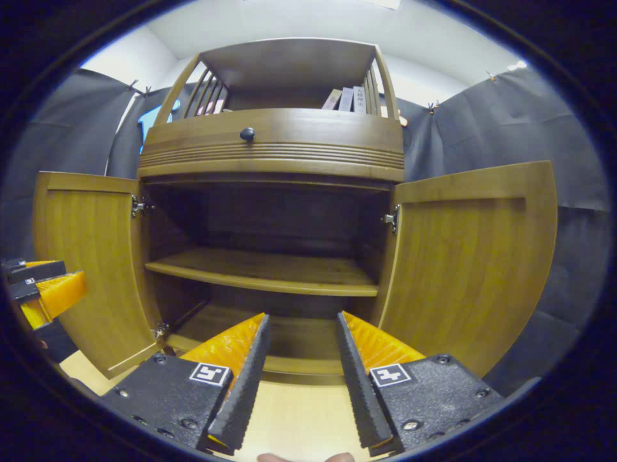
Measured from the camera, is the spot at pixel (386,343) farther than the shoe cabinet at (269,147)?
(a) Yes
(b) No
b
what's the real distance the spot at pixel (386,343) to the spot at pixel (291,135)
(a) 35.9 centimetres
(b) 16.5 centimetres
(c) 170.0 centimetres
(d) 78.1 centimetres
a
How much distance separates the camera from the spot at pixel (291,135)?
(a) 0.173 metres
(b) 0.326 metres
b
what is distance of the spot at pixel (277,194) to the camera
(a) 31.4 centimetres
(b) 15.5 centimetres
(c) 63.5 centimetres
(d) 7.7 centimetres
c
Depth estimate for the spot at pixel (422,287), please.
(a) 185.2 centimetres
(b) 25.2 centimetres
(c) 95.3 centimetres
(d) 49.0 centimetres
b
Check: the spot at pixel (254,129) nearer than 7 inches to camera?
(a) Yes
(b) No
b
